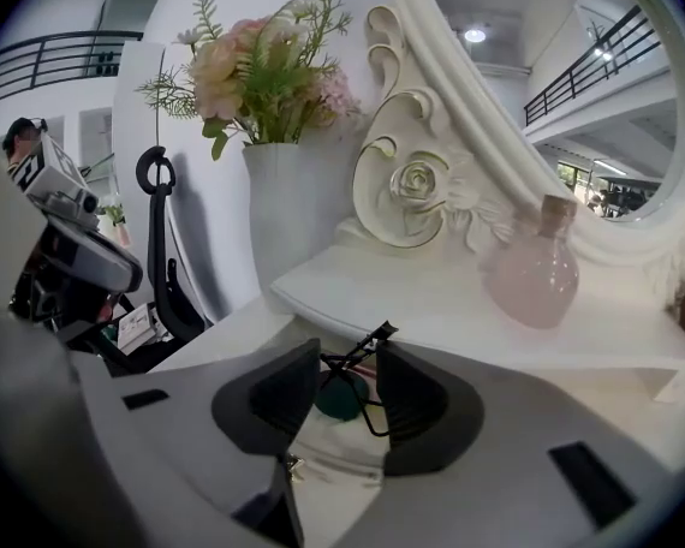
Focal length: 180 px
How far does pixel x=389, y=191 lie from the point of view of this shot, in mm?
196 millimeters
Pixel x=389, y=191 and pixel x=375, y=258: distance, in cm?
8.5 centimeters
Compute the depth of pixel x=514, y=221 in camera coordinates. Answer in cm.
14.5 centimeters
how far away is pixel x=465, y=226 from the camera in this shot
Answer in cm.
17.5 centimeters
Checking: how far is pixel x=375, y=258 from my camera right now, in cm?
22.9 centimeters
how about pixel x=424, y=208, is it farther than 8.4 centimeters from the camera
yes
